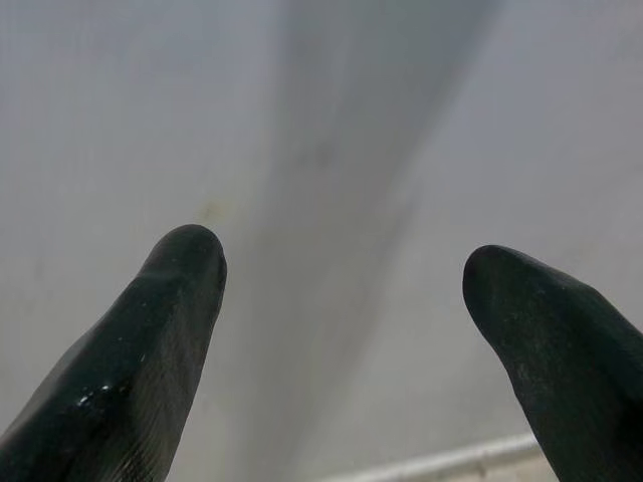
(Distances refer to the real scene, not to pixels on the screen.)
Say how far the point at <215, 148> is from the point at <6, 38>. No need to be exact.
10 centimeters.
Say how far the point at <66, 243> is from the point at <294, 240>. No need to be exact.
15 centimeters.
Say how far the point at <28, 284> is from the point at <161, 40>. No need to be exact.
19 centimeters.
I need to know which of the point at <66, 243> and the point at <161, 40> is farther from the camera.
The point at <66, 243>.
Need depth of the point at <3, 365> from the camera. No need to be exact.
32 centimeters.
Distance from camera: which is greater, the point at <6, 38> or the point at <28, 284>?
The point at <28, 284>.
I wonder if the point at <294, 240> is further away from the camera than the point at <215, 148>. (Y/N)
Y.
